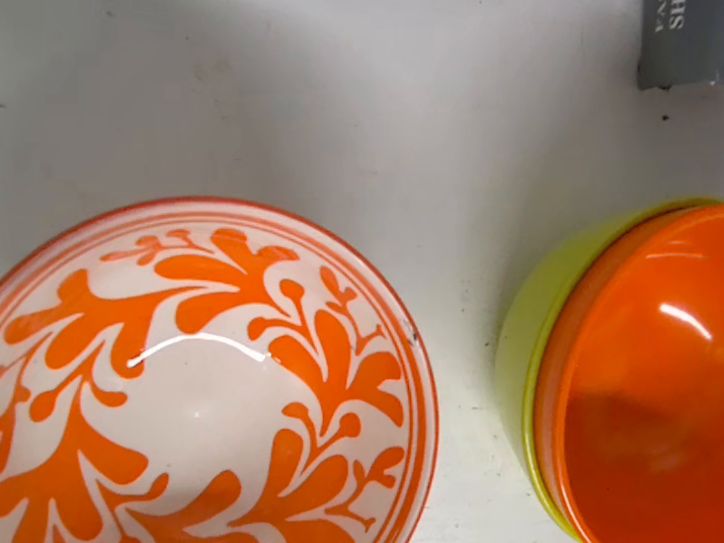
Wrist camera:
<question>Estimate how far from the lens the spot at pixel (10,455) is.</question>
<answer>16.3 centimetres</answer>
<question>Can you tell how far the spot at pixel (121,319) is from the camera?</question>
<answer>18.5 centimetres</answer>
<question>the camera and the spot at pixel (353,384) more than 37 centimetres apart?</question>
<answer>No</answer>
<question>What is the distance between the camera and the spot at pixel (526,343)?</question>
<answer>19.8 centimetres</answer>
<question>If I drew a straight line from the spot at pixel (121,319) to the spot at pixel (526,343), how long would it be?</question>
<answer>11.2 centimetres</answer>
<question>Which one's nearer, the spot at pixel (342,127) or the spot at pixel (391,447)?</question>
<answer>The spot at pixel (391,447)</answer>
